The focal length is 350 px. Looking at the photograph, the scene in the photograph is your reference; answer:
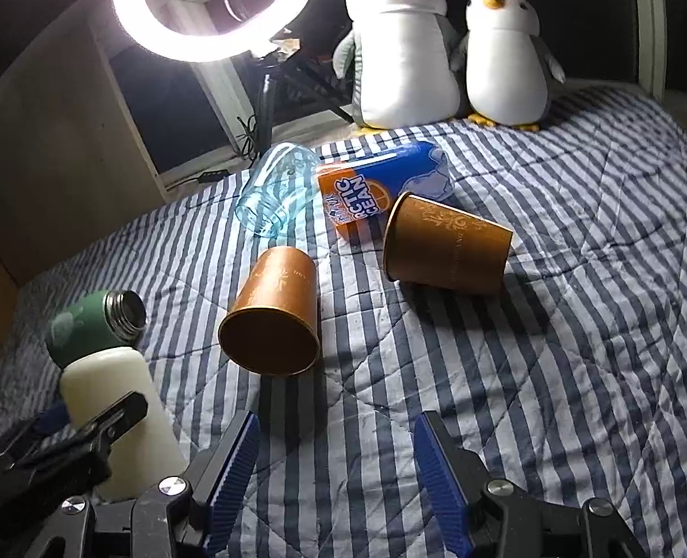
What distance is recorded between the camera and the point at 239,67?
1.705ft

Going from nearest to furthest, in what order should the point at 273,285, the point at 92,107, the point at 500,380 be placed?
the point at 500,380
the point at 273,285
the point at 92,107

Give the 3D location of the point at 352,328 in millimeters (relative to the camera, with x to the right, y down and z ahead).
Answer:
(7, 38, 277)

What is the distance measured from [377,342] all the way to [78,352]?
318 mm

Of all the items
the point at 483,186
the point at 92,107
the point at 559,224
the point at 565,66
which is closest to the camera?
the point at 559,224

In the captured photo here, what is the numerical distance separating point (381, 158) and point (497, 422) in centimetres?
24.5

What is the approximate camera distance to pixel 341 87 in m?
0.561

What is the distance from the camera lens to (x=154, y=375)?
301mm

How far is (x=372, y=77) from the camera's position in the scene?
47.6 centimetres

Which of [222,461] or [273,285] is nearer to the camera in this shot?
[222,461]

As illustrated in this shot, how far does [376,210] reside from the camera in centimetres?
33.9

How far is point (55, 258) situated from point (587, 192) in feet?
3.060

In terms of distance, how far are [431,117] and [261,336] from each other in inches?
16.29

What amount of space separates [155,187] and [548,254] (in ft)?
1.887

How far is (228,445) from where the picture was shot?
0.090 meters

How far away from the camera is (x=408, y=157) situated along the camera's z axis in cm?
31.5

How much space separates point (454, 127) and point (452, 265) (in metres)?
0.329

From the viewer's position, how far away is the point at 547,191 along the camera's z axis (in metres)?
0.320

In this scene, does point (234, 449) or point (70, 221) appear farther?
point (70, 221)

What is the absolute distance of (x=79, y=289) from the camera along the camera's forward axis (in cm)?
48.3

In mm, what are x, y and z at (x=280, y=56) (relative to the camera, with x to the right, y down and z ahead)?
(-90, -340, 454)

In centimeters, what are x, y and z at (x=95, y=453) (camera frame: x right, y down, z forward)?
(-12.2, 8.1, 12.6)

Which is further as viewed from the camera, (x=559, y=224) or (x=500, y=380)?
(x=559, y=224)
